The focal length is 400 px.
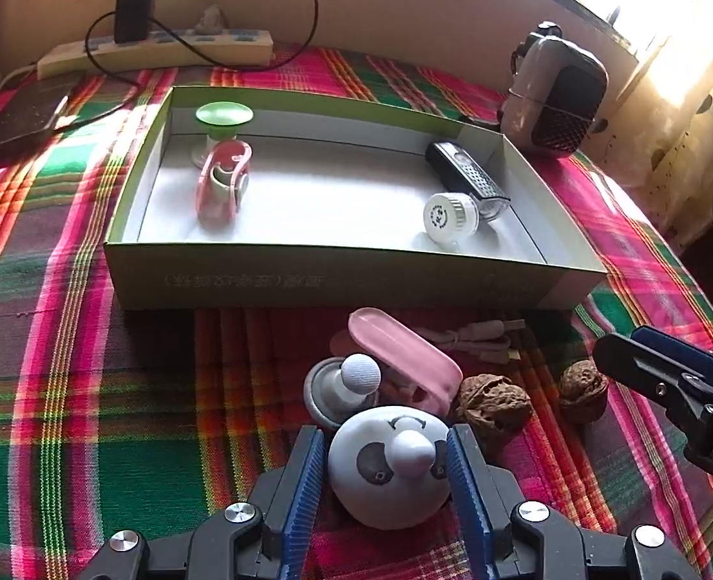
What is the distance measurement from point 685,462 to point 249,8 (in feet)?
2.001

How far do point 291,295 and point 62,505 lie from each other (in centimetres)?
11.6

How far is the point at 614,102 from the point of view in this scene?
62.0cm

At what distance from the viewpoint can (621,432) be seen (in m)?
0.162

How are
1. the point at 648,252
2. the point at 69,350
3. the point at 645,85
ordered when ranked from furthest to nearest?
1. the point at 645,85
2. the point at 648,252
3. the point at 69,350

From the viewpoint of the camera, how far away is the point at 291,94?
227 millimetres

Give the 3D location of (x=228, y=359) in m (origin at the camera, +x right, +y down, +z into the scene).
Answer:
(-0.047, 0.025, 0.139)

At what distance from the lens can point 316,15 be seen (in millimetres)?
416

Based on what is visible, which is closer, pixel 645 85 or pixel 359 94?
pixel 359 94

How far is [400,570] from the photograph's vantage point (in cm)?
10.2

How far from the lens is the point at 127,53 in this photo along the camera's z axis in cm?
29.1

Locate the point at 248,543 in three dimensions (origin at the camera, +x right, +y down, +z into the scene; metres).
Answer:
(-0.023, 0.050, 0.066)

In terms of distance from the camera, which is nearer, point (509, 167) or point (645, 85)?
point (509, 167)

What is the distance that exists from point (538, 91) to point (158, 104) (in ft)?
1.077

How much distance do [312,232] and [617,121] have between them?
777 mm

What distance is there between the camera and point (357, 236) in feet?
0.658

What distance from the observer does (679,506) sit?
137mm
